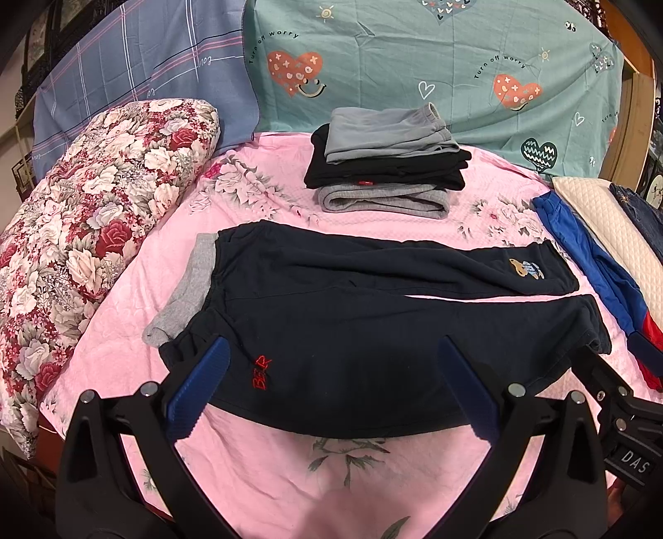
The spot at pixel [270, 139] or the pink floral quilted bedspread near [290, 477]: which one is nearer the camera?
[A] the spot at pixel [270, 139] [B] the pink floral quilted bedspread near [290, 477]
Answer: B
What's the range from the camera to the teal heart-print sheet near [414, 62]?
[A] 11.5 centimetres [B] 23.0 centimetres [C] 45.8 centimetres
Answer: C
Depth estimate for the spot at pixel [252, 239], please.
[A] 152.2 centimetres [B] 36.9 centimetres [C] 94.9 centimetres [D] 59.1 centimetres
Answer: B
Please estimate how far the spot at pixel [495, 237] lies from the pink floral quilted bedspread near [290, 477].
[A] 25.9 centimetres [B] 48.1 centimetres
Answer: B
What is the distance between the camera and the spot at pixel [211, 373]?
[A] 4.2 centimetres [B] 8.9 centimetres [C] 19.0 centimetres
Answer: B
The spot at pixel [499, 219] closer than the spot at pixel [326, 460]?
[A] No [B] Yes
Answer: A
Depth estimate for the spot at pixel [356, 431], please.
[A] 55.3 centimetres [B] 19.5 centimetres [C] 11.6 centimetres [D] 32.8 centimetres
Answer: B
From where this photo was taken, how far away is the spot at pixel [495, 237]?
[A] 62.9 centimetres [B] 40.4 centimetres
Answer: B
